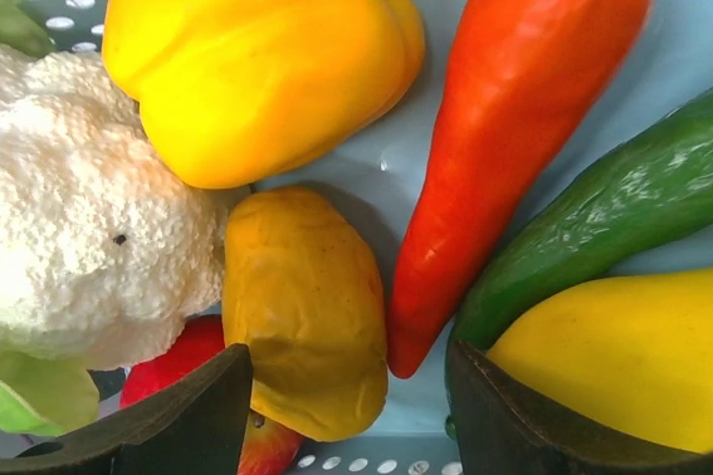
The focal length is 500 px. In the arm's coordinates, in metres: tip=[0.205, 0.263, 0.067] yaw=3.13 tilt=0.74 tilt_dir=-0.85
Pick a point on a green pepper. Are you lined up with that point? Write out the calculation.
Green pepper: at (694, 170)
Spot straight below the gripper: (363, 341)
Gap right in the picture ~ 0.078 m
Gap up in the picture ~ 0.056 m
Picture right, in the arm's axes = (cos(yaw), sin(yaw)) = (cos(3.13), sin(3.13)) = (-1.000, 0.012)
Picture up, in the arm's axes = (-sin(yaw), cos(yaw)) = (-0.012, -1.000)
Move = gap right * picture right + gap up * picture up = 0.078 * (-1.000, 0.012) + 0.056 * (-0.012, -1.000) = (-0.079, -0.055) m
Target = tip + move = (0.205, 0.263) + (-0.079, -0.055) = (0.126, 0.208) m
Length of the move = sqrt((-0.079)**2 + (-0.055)**2) = 0.096 m
Lined up (within 0.02 m)? 0.096 >= 0.02, so no
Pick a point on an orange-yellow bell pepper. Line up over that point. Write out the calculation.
Orange-yellow bell pepper: at (253, 77)
Spot straight below the gripper: (363, 341)
Gap right in the picture ~ -0.017 m
Gap up in the picture ~ 0.077 m
Picture right, in the arm's axes = (cos(yaw), sin(yaw)) = (cos(3.13), sin(3.13)) = (-1.000, 0.012)
Picture up, in the arm's axes = (-sin(yaw), cos(yaw)) = (-0.012, -1.000)
Move = gap right * picture right + gap up * picture up = -0.017 * (-1.000, 0.012) + 0.077 * (-0.012, -1.000) = (0.016, -0.077) m
Target = tip + move = (0.205, 0.263) + (0.016, -0.077) = (0.221, 0.186) m
Length of the move = sqrt(0.016**2 + (-0.077)**2) = 0.079 m
Lined up before the move (within 0.02 m)? 0.079 >= 0.02, so no
